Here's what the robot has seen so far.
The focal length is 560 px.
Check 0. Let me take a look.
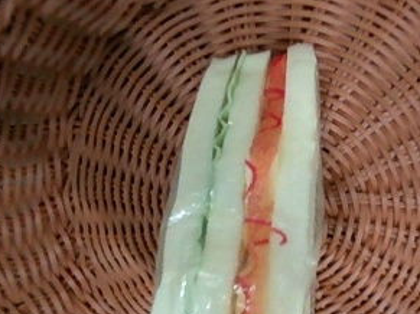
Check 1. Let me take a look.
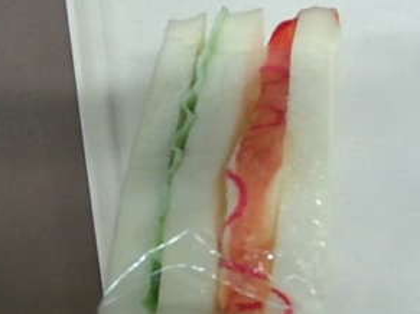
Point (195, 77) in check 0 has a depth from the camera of 26.3 centimetres.
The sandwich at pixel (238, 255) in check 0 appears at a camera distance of 18.2 centimetres.
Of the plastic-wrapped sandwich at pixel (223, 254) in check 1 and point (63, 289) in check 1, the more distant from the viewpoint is point (63, 289) in check 1.
